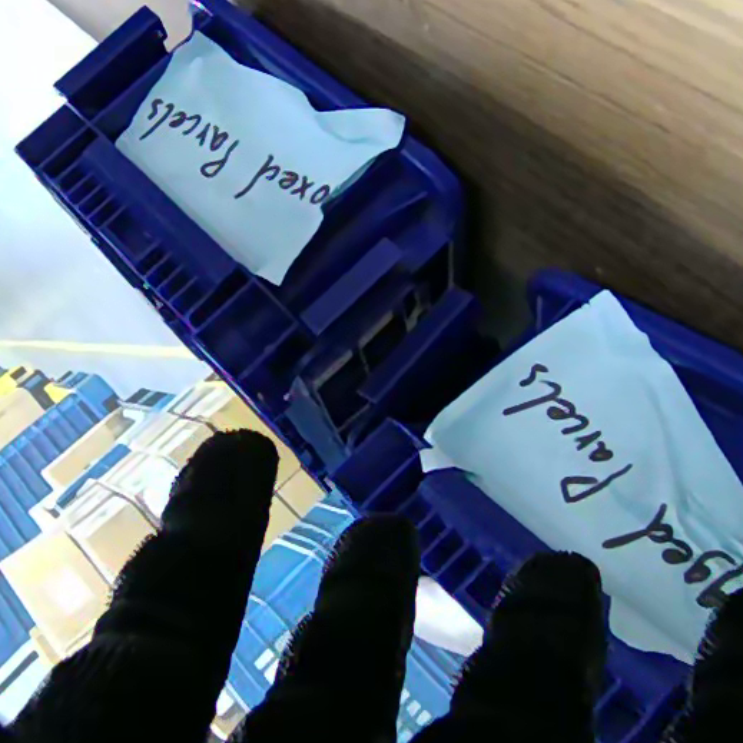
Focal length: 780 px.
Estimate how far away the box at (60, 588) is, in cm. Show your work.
True span ≈ 6.3 cm
Opposite edges: (28, 612), (93, 565)
Span in pixels = √((93 - 28)² + (612 - 565)²) = 80 px
Distance from the camera = focal length · true span / span in pixels = 780 · 6.3 / 80 = 61.4 cm
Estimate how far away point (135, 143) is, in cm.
40.6
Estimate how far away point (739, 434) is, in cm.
27.9
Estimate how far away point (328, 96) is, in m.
0.378
